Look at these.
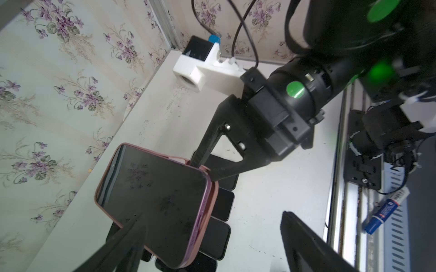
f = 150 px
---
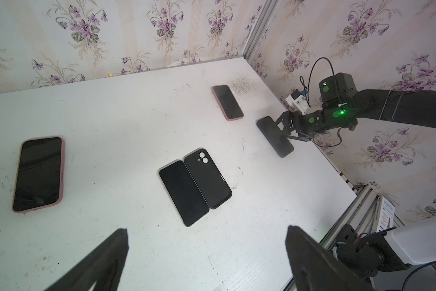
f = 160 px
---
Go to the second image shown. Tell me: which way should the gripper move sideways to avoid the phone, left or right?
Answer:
right
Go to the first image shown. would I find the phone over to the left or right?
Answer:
left
